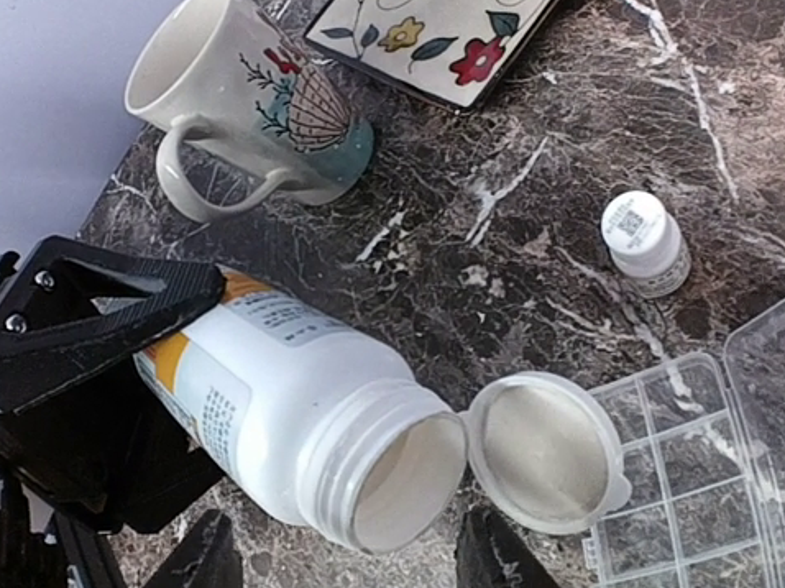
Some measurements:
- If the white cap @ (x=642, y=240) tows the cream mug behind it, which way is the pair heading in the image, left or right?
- right
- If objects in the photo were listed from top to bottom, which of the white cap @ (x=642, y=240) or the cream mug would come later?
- the white cap
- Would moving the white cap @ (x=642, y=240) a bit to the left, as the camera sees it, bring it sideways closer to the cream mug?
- yes
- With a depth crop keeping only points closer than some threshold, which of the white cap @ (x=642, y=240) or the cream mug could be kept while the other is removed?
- the white cap
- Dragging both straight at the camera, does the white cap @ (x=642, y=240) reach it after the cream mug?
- no
